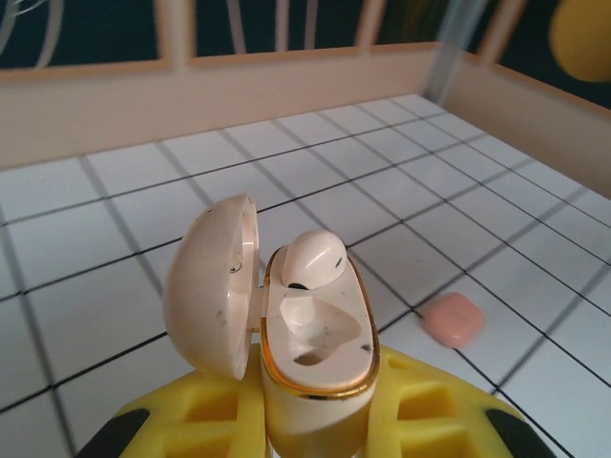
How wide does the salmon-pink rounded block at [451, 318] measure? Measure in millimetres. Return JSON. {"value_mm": 46}
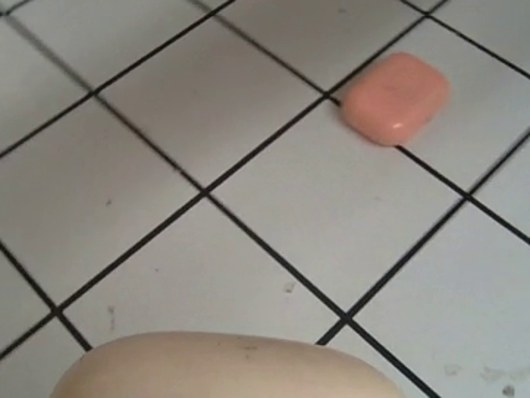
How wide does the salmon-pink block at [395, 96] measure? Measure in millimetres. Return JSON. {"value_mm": 59}
